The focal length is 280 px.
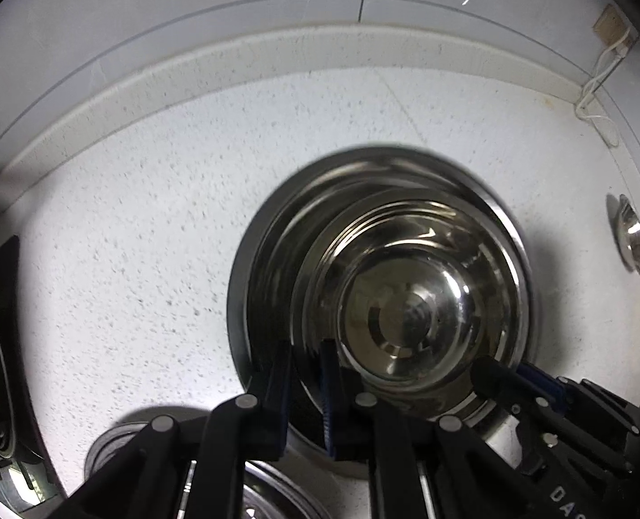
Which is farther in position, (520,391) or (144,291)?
(144,291)

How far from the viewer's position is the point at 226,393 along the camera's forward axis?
154 millimetres

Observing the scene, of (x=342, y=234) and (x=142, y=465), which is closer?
(x=142, y=465)

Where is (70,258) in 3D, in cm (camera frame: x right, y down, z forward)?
(-21.9, -0.6, 16.9)

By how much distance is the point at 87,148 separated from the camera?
200 millimetres

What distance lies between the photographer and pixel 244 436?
0.214 feet

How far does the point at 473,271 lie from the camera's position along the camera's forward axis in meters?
0.141

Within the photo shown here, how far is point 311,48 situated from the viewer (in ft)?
0.681

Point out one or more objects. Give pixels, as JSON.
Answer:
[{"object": "small dish", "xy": [629, 238]}]

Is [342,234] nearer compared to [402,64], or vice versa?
[342,234]

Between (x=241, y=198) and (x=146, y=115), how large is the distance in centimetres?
15.7

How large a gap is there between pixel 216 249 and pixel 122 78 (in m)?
0.202

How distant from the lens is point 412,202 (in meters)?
0.137

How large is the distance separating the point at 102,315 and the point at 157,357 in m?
0.061

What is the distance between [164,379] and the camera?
153 millimetres

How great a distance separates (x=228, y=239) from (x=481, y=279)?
0.537 feet

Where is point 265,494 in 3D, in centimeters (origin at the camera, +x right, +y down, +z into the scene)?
(-3.1, 14.2, 11.8)

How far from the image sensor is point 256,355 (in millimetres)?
124
